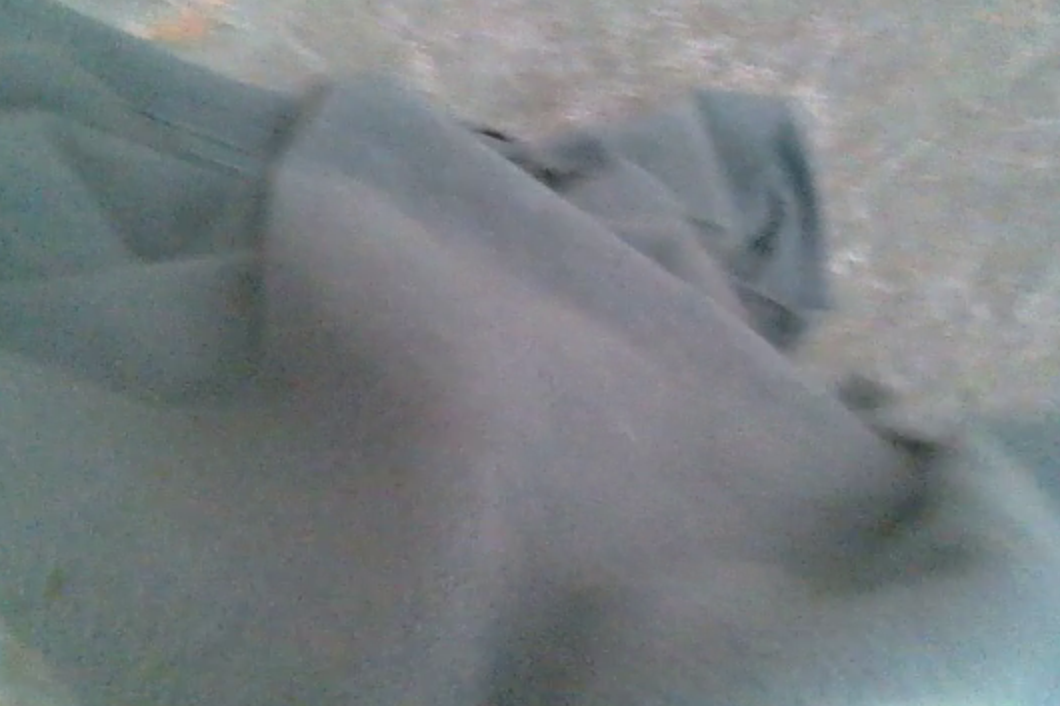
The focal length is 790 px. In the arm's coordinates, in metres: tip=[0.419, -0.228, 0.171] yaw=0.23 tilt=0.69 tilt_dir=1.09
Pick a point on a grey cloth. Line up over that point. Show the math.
Grey cloth: at (373, 439)
Going straight down, the gripper lands at: (280, 505)
Gap right in the image: about 0.010 m
Gap up in the image: about 0.021 m
Image right, in the arm's axes = (cos(yaw), sin(yaw)) = (cos(0.23), sin(0.23)) = (0.974, 0.228)
Image up, in the arm's axes = (-sin(yaw), cos(yaw)) = (-0.228, 0.974)
Move = gap right * image right + gap up * image up = 0.010 * (0.974, 0.228) + 0.021 * (-0.228, 0.974) = (0.005, 0.023) m
Goal = tip + move = (0.419, -0.228) + (0.005, 0.023) = (0.424, -0.205) m
Length of the move = sqrt(0.005^2 + 0.023^2) = 0.024 m
Lined up before the move (within 0.02 m)? 0.024 >= 0.02, so no
